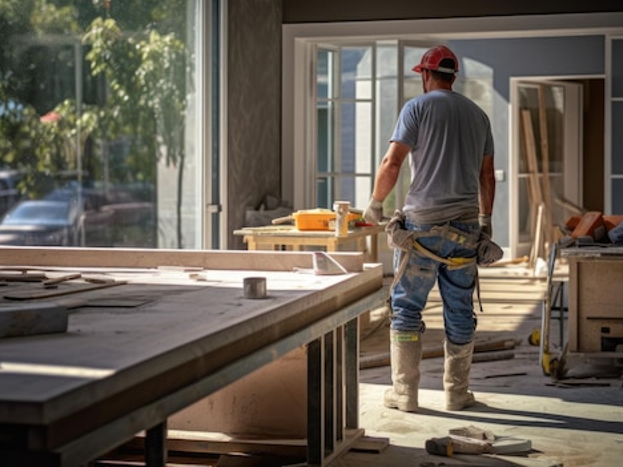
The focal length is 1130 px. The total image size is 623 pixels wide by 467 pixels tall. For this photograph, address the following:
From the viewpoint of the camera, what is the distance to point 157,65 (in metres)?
8.56

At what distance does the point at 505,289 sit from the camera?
11.9 meters

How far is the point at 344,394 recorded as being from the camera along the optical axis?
4.35 metres

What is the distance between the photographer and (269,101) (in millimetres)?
9607

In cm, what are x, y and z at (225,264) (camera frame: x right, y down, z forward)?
(-33, 12, 427)

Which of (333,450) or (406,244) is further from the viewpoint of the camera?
(406,244)

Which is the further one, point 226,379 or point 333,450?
point 333,450

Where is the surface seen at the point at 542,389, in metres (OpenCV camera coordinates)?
(1.27, 0.85, 6.20)

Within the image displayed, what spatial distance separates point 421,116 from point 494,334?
10.9 feet

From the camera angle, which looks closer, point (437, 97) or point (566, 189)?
point (437, 97)

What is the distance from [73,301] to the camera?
3.19 m

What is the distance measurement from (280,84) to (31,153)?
2635 millimetres

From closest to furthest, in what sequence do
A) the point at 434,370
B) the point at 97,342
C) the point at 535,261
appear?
the point at 97,342 < the point at 434,370 < the point at 535,261

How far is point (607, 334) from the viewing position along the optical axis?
21.5ft

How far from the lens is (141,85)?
8844mm

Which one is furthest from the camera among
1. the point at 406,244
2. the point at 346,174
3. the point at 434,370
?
the point at 346,174

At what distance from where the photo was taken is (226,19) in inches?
331

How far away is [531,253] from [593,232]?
7.51 meters

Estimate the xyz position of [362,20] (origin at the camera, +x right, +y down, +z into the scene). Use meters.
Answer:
(0.44, -1.83, 9.67)

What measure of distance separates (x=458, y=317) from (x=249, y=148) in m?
3.82

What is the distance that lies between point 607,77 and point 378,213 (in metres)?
5.29

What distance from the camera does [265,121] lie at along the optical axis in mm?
9514

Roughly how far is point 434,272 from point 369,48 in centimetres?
472
